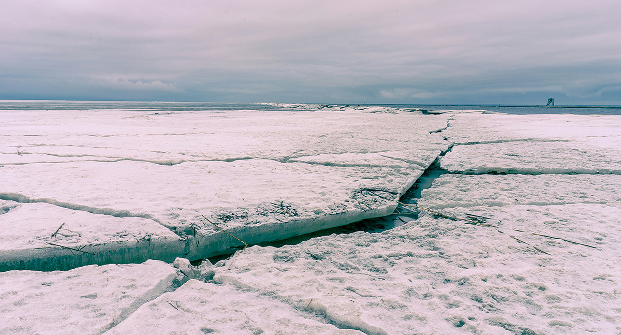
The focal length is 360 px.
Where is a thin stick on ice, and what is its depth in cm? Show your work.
Pixel: (69, 248)
Endpoints: (46, 242), (93, 254)
Apparent size = sqrt((93 - 46)^2 + (254 - 242)^2) = 49 px
True size: about 38.0 cm
Depth = focal length * true size / apparent size = 360 * 38.0 / 49 = 279.2 cm
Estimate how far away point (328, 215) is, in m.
3.526
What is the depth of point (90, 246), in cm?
279.8
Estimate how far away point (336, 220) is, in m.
3.587
